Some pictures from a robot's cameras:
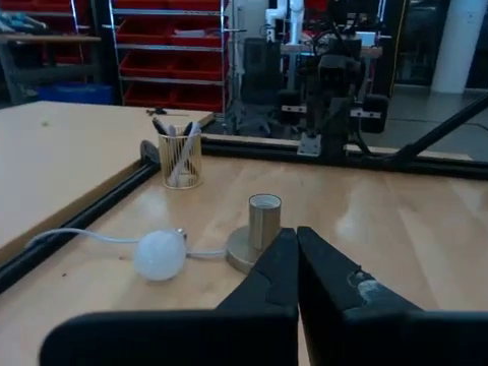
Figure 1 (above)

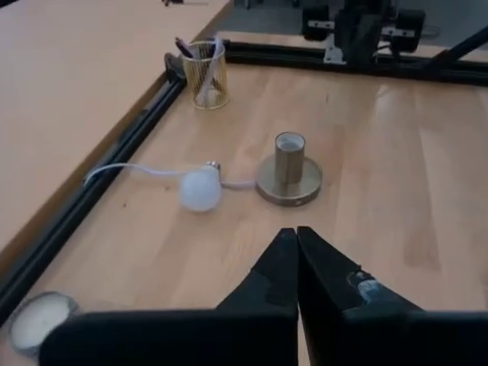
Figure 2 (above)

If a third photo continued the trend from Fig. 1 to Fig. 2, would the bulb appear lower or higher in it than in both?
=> higher
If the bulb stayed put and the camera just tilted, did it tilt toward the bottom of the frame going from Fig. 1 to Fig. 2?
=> yes
